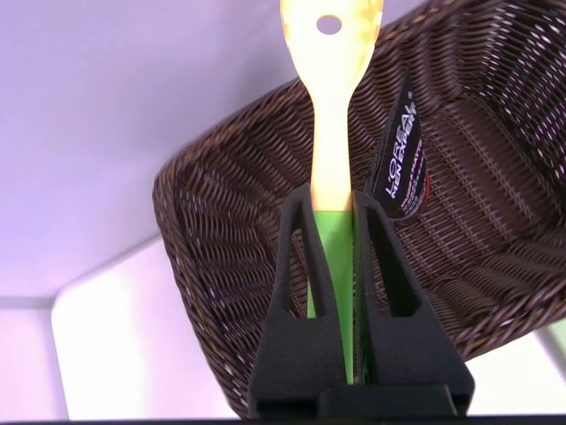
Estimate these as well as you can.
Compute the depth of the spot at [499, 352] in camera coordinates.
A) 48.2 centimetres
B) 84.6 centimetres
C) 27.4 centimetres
C
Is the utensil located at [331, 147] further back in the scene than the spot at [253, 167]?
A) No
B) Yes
A
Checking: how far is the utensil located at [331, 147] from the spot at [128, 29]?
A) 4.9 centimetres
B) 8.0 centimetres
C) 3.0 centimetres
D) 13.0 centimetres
D
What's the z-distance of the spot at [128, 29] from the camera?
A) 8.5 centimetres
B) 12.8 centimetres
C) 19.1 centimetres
C
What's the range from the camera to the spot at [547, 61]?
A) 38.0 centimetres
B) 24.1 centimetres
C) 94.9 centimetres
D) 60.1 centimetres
B
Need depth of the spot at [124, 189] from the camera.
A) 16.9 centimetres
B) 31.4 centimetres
B
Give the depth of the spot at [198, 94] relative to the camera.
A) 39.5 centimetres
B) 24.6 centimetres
B
